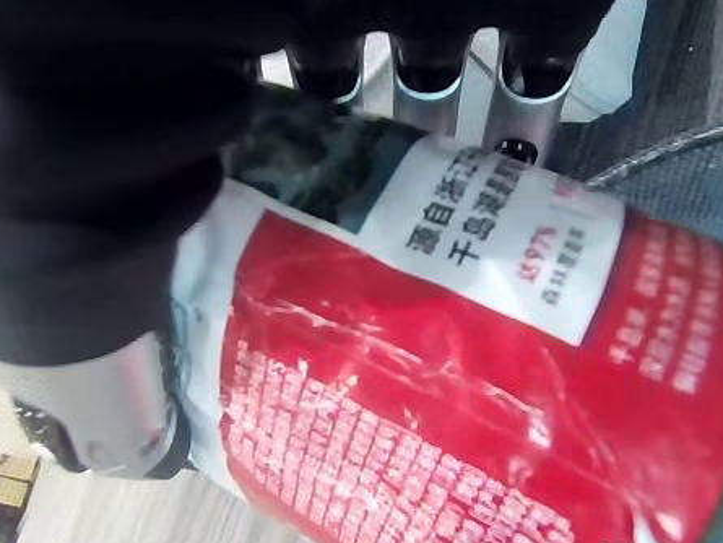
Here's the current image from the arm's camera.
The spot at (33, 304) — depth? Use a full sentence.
Judging by eye, the spot at (33, 304) is 5.9 cm from the camera.
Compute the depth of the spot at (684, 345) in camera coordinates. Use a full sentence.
Relative to the camera, the spot at (684, 345) sits at a depth of 7.3 cm.
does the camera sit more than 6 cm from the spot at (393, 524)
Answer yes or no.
Yes.
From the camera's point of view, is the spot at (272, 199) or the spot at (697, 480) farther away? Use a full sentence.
Of the pair the spot at (697, 480) and the spot at (272, 199), the one farther out is the spot at (272, 199).
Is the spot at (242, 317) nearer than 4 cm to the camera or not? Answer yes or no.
No.
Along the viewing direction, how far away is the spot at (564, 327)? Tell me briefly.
The spot at (564, 327) is at a depth of 7.4 cm.
